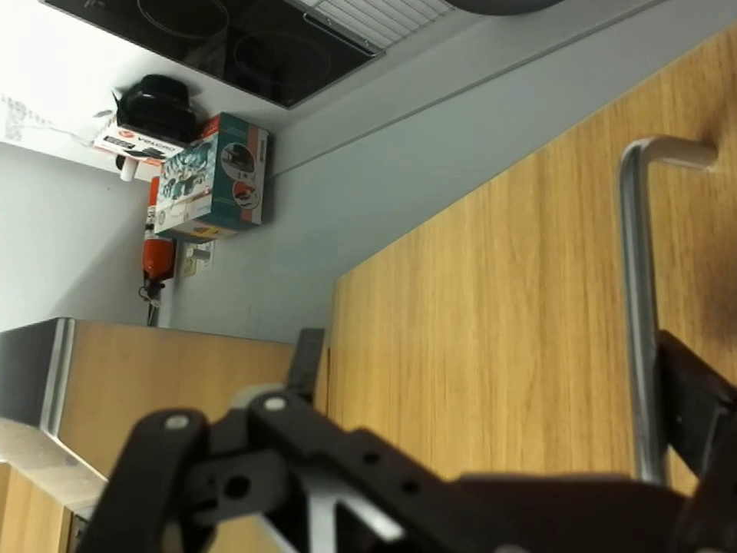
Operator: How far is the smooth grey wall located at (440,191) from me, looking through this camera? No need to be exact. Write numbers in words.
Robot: Nine hundred seventy-eight millimetres
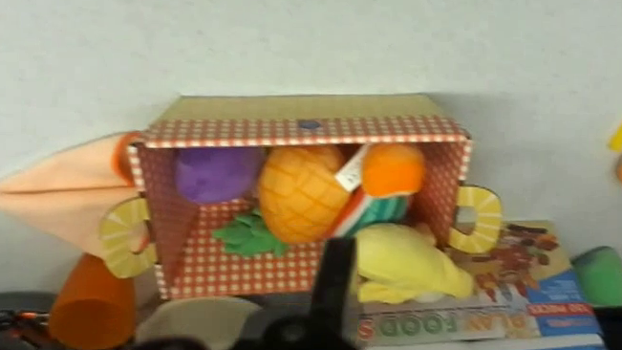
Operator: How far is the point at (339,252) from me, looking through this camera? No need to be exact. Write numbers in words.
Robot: One hundred forty-five millimetres
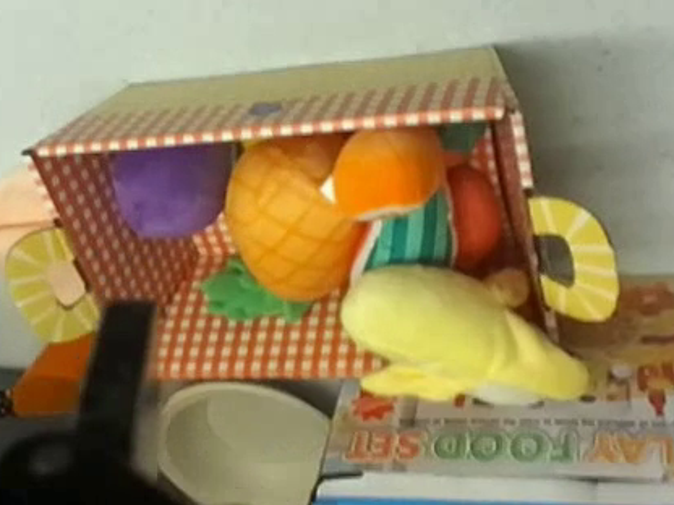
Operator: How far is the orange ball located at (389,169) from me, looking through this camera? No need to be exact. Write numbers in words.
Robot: Five hundred ninety-seven millimetres
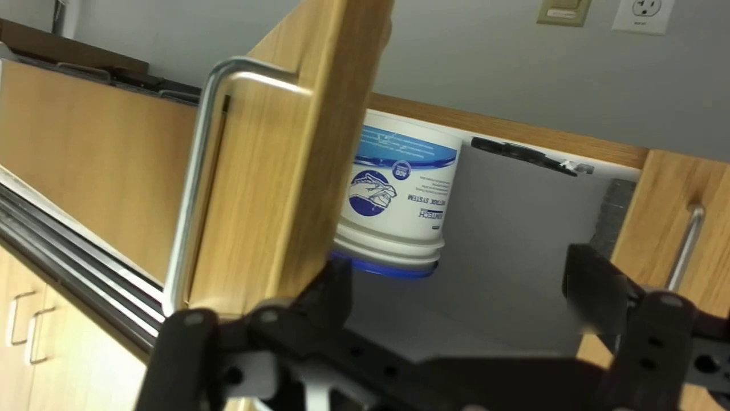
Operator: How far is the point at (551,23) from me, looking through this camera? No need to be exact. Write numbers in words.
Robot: Six hundred eighty millimetres
